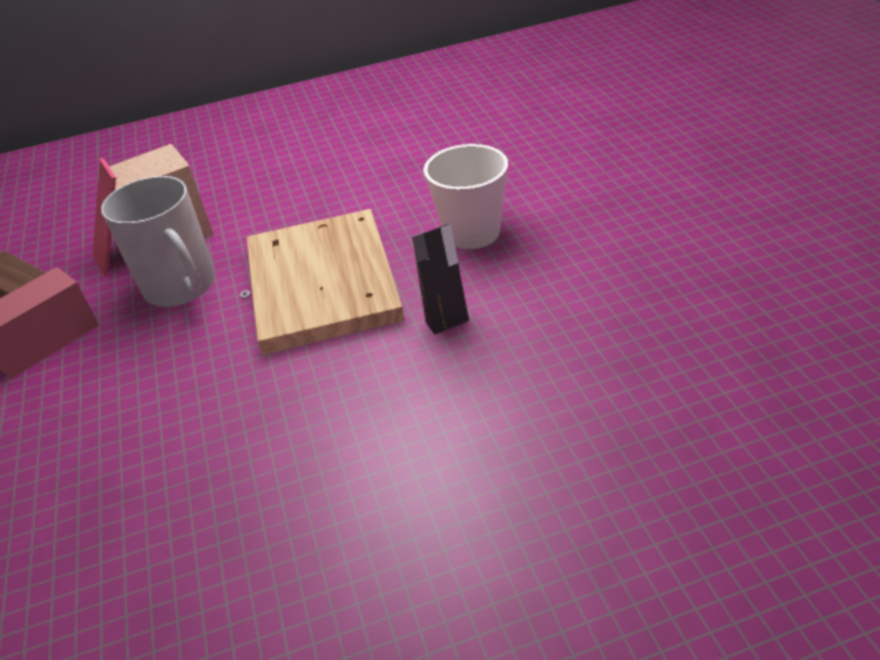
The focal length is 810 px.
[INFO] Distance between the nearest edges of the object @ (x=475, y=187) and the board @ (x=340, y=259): 71 millimetres
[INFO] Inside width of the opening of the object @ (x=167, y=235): 86 millimetres
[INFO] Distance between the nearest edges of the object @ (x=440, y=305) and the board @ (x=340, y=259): 22 millimetres
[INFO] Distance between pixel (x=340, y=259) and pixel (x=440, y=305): 155 millimetres
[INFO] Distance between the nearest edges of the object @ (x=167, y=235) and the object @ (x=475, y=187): 254 millimetres
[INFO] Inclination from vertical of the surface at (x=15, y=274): 90°
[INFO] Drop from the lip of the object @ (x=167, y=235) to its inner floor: 109 millimetres
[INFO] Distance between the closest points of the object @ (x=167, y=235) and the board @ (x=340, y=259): 43 millimetres
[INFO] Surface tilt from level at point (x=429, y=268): 79°
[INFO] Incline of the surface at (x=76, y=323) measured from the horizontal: 90°
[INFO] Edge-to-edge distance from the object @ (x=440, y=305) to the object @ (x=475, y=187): 91 millimetres
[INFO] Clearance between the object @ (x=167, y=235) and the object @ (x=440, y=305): 238 millimetres
